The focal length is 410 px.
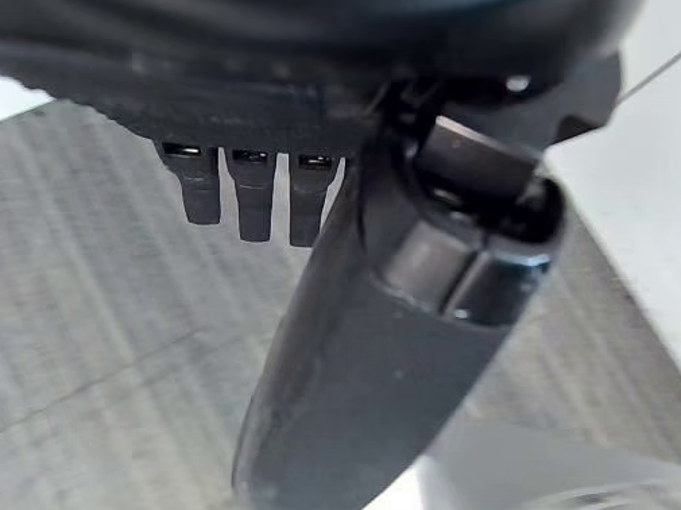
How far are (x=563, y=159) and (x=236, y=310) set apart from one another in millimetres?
620

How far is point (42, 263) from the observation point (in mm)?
588

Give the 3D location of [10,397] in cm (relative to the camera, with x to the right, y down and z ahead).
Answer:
(-45.8, 19.7, 54.9)

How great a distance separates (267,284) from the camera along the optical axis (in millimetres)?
632

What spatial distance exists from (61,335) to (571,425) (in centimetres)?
76.5

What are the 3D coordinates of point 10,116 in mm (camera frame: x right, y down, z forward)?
(-523, -219, 621)

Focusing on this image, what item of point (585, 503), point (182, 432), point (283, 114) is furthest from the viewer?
point (182, 432)

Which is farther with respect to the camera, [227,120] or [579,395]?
[579,395]

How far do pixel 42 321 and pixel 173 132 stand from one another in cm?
64.6

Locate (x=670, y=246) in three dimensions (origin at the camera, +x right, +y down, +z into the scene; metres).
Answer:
(0.500, -0.013, 0.639)

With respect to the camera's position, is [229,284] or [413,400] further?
[229,284]

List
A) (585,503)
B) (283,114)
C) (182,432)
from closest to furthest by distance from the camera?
(283,114) → (585,503) → (182,432)

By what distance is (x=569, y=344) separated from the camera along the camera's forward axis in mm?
661

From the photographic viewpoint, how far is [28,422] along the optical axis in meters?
0.547

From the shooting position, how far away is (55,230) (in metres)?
0.600

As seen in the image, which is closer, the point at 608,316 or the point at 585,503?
the point at 585,503

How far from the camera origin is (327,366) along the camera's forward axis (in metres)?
0.066

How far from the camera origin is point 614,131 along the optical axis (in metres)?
0.623

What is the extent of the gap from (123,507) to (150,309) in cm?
26.5

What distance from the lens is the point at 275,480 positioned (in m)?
0.083

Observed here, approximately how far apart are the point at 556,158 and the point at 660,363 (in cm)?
37.6

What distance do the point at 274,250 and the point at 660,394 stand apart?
0.650 m

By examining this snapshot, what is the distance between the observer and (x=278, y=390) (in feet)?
0.249
